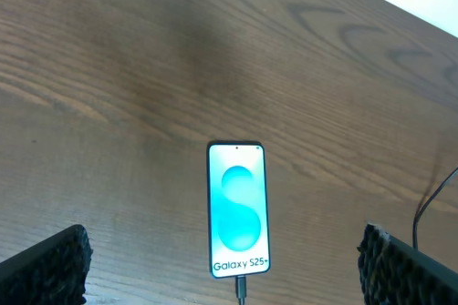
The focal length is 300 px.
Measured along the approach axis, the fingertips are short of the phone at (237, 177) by 0.239 m.
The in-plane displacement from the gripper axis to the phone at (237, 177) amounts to 0.009 m to the right and 0.130 m down.
